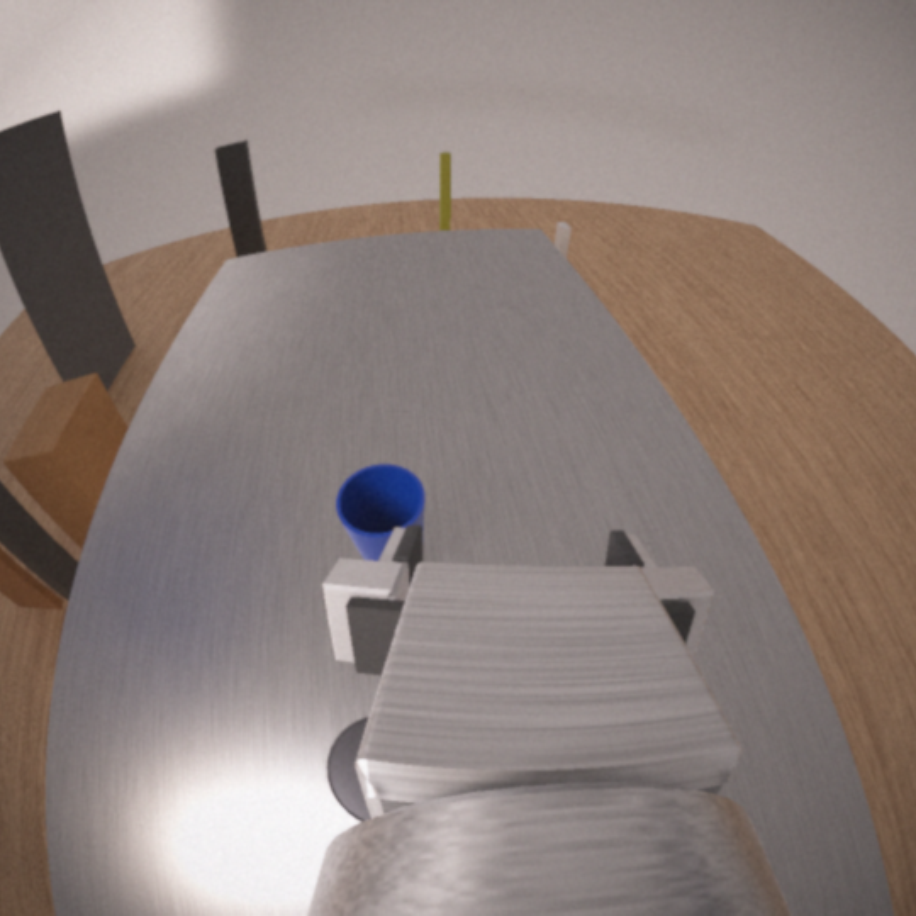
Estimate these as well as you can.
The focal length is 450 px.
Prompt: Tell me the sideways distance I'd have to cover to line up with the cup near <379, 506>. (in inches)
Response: 4.0 in left

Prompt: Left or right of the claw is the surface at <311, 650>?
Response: left

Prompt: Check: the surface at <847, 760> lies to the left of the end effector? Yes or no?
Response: no

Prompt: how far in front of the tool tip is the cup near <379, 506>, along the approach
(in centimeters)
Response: 19.3 cm

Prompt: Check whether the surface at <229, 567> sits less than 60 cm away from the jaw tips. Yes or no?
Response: yes

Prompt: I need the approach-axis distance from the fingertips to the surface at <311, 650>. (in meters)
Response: 0.131 m

